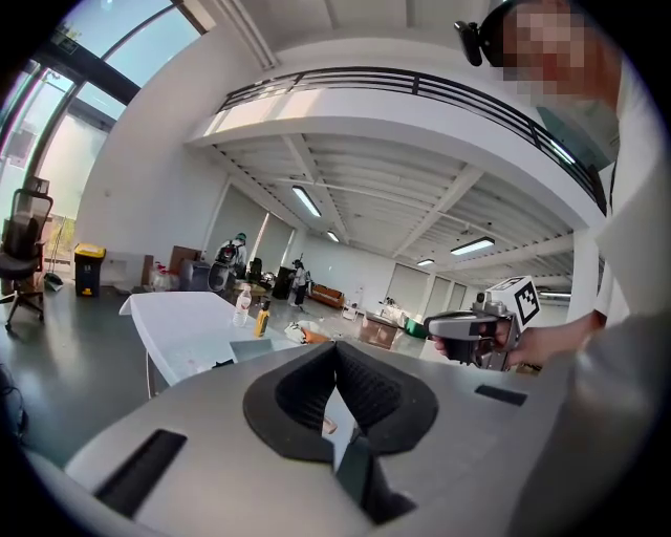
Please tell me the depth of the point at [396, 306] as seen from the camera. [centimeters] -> 503.0
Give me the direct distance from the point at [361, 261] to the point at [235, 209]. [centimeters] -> 395.9
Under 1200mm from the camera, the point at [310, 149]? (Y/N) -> N.
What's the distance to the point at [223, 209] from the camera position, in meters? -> 3.002
